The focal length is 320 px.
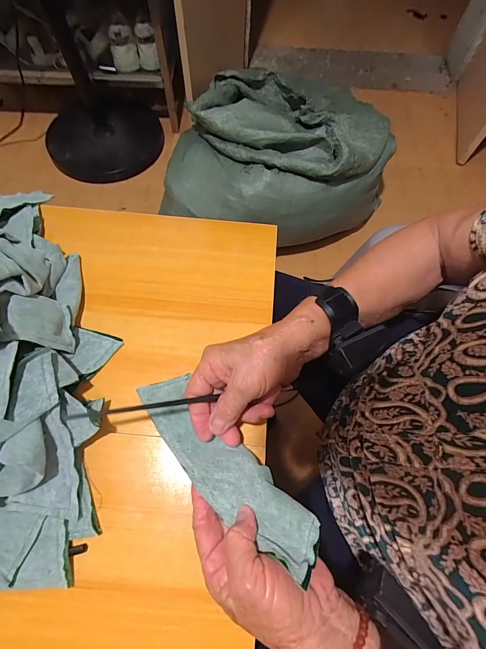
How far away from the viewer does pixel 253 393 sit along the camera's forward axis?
287mm

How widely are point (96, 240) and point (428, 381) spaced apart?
428mm

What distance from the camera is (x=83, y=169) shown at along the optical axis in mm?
1136

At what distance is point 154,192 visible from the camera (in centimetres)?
115.7

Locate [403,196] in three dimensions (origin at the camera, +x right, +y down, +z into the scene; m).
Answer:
(0.647, -0.514, 1.280)

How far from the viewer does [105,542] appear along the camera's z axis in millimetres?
304

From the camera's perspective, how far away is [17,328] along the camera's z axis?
0.318 meters

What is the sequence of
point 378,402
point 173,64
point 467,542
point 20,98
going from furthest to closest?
point 20,98 → point 173,64 → point 378,402 → point 467,542

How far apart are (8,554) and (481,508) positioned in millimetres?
383

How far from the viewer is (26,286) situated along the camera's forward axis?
33.9cm

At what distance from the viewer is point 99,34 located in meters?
0.957

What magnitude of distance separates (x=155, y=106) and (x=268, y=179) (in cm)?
70.9

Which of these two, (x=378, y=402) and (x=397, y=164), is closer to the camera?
(x=378, y=402)

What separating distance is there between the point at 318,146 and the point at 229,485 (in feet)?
2.815

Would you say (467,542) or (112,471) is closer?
(467,542)

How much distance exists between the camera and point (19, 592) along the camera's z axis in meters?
0.284

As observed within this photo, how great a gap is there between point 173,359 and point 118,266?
0.498ft

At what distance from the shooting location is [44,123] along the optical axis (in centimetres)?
120.7

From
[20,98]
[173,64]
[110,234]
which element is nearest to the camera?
[110,234]

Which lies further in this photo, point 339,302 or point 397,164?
point 397,164

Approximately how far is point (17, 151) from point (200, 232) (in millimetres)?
1136

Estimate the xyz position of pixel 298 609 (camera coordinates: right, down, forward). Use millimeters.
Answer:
(39, 197, 219)

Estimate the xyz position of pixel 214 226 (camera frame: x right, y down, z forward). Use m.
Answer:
(-0.040, -0.140, 0.452)
